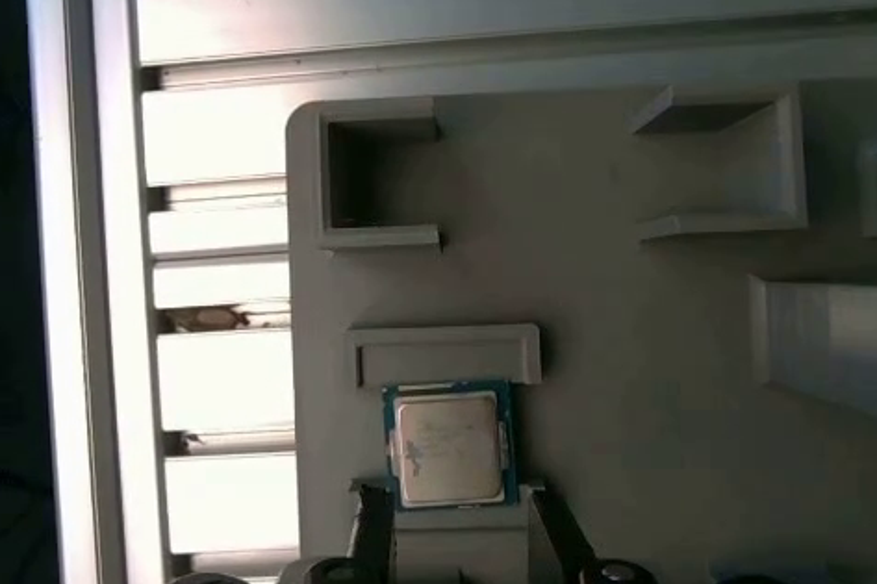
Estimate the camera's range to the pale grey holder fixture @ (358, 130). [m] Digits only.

0.207

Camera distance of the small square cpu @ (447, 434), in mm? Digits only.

213

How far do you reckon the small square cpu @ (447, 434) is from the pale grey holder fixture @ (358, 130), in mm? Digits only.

91

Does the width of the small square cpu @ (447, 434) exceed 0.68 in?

yes

